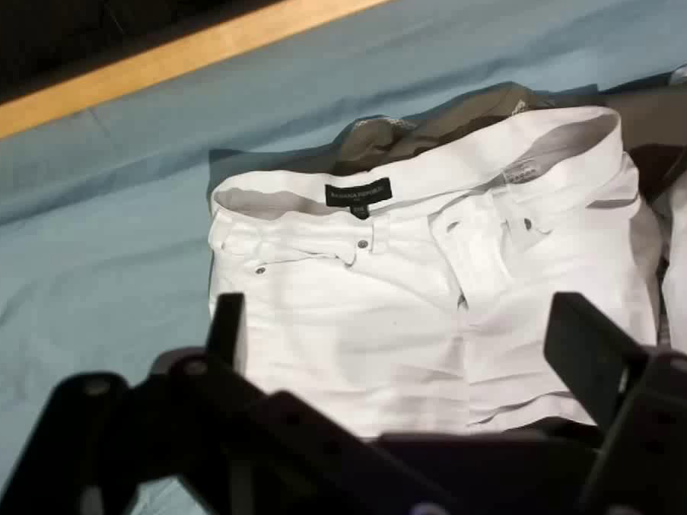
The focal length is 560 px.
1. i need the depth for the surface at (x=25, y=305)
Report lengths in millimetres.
The surface at (x=25, y=305) sits about 589 mm away.
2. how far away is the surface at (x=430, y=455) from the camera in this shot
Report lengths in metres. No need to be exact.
0.09 m or so.
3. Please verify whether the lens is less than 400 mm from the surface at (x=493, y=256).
no
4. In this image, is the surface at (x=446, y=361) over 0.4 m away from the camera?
yes
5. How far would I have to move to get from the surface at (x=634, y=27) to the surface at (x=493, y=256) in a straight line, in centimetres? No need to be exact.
Estimated: 21 cm.
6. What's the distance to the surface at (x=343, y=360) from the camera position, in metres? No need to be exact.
Depth: 0.60 m.
